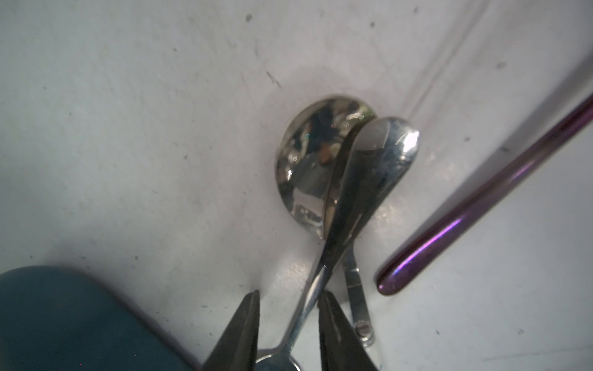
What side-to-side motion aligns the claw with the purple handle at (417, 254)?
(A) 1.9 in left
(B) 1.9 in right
(B) 1.9 in right
